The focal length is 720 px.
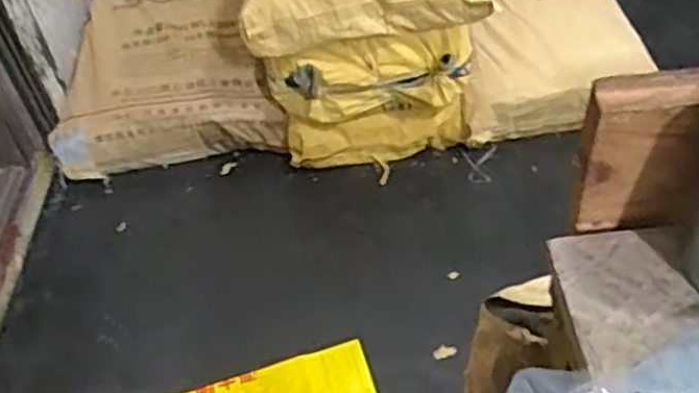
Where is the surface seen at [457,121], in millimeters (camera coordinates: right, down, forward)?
(235, -164, 1525)

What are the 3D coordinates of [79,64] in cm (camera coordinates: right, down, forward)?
(-58.0, -29.4, 162.2)

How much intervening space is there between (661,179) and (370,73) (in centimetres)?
107.0

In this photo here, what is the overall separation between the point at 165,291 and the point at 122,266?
0.09 metres

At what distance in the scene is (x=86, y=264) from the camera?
1425 mm

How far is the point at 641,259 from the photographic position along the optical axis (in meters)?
0.38

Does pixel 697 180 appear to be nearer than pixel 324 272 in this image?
Yes

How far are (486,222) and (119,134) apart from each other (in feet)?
2.49

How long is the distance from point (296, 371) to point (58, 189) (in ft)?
2.15

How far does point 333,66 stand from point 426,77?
7.42 inches

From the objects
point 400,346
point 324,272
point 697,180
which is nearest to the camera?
point 697,180

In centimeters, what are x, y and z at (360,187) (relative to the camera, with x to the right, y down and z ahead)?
(2.8, -2.3, 153.8)

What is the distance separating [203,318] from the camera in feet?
4.71

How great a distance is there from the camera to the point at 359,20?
1307 mm

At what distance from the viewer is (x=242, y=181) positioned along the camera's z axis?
1571 mm

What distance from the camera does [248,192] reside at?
5.110 ft

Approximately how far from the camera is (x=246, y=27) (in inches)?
50.96

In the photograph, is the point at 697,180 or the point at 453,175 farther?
the point at 453,175

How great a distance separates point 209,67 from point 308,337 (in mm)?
616

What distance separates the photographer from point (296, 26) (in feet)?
4.23

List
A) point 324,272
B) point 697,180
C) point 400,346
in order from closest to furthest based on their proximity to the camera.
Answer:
point 697,180 < point 400,346 < point 324,272

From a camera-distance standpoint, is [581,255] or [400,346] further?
[400,346]

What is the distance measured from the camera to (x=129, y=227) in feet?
4.83
